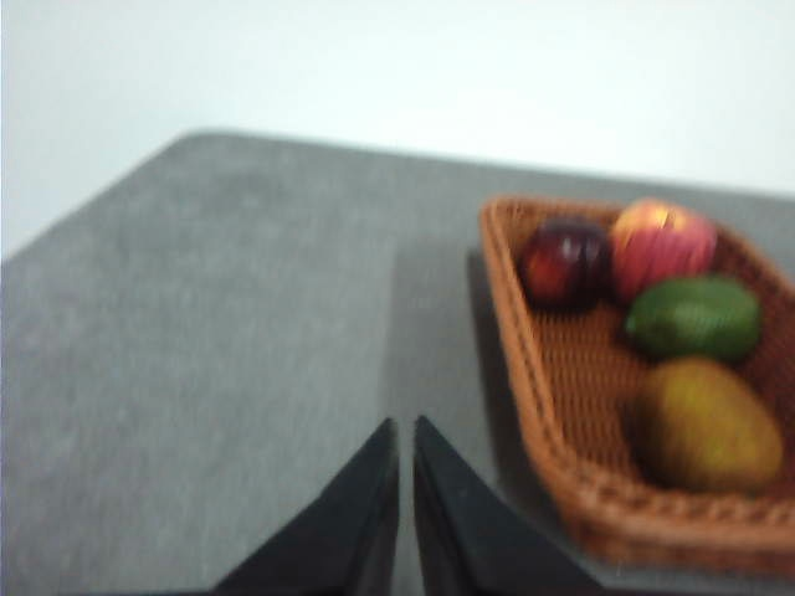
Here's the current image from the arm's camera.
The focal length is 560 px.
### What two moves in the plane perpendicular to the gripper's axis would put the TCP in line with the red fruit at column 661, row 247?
Go 0.163 meters right and 0.026 meters down.

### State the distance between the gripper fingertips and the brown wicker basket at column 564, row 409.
Around 0.205 meters to the brown wicker basket.

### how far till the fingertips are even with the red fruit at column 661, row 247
Still 0.248 meters.

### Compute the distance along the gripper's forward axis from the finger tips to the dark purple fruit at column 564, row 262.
0.243 meters ahead.

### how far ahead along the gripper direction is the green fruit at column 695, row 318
Roughly 0.196 meters.

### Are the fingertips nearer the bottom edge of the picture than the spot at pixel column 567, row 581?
No.

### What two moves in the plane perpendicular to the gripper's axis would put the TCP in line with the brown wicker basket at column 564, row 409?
Move 0.085 meters right and 0.093 meters down.

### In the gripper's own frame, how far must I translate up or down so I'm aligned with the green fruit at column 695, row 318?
It's 0.054 meters down in the gripper's frame.

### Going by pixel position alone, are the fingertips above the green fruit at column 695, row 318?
No.

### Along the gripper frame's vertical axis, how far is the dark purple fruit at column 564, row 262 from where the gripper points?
Move 0.034 meters down.

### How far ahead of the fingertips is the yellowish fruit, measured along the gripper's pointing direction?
0.105 meters.

